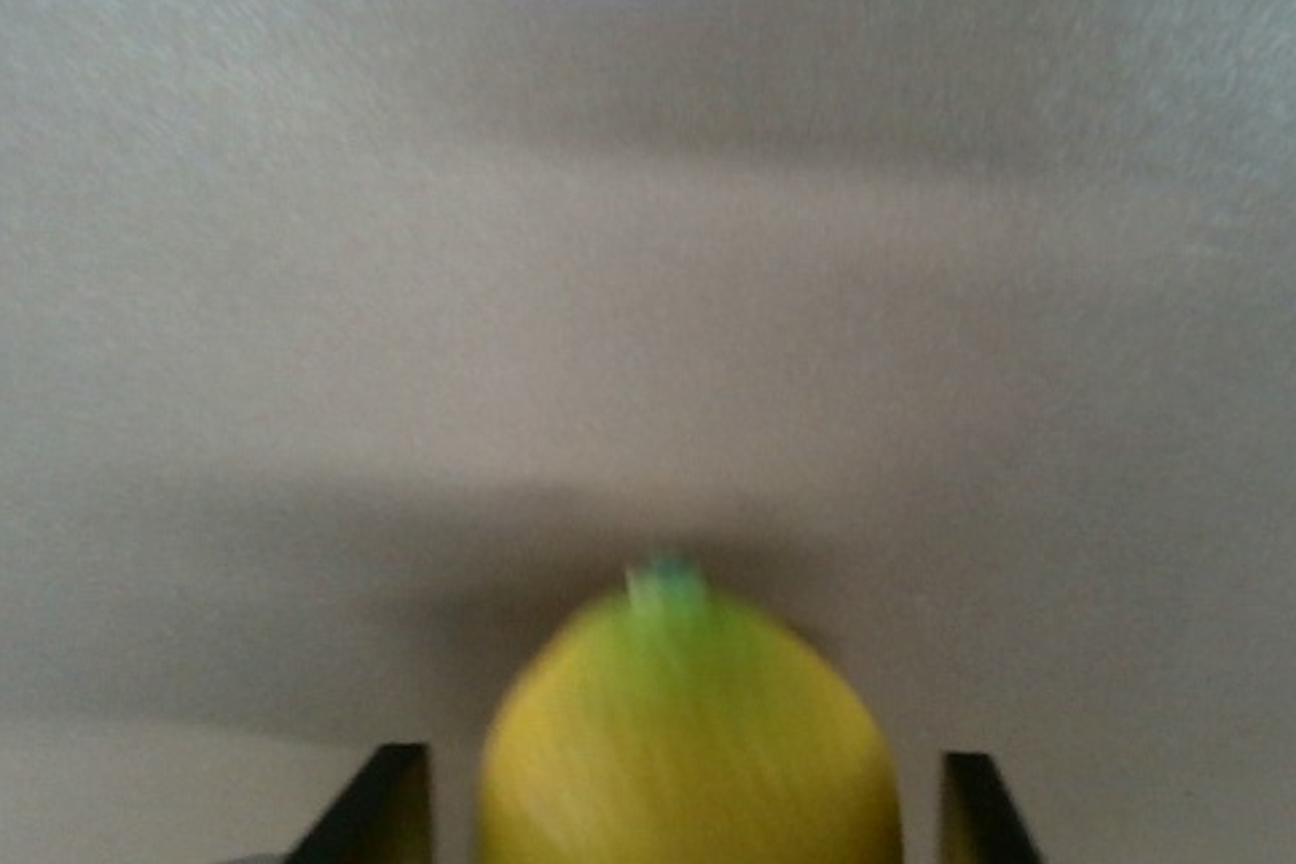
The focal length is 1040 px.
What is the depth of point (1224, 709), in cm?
18.2
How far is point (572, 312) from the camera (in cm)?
14.6
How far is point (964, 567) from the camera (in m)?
0.17
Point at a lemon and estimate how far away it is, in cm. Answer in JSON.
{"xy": [693, 862], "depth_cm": 11.7}
